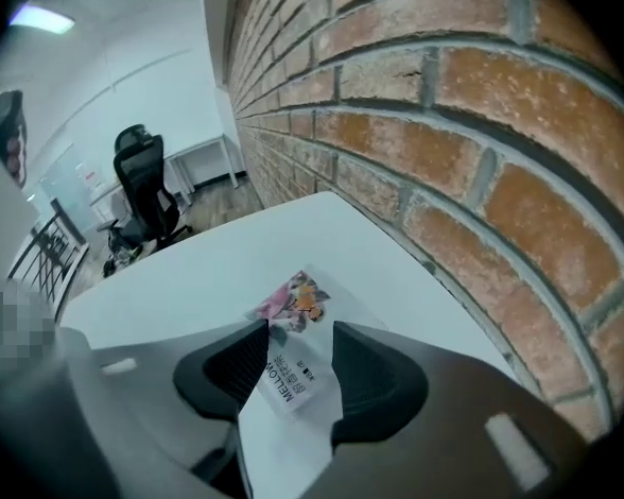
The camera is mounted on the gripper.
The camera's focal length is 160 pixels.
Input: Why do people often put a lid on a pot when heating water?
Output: A lid traps heat and steam, so the water boils sooner and uses less energy.
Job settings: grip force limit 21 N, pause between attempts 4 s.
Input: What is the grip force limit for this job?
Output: 21 N
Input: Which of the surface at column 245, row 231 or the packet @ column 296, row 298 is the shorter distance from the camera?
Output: The packet @ column 296, row 298.
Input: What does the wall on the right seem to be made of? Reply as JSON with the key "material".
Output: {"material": "brick"}
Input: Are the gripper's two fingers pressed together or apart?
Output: The two fingers are apart, with a gap between them.
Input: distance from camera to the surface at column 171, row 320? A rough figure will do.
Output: 11 centimeters.
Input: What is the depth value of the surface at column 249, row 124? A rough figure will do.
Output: 70 centimeters.
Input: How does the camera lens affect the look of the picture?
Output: Wide-angle view with curved distortion and dark corners.
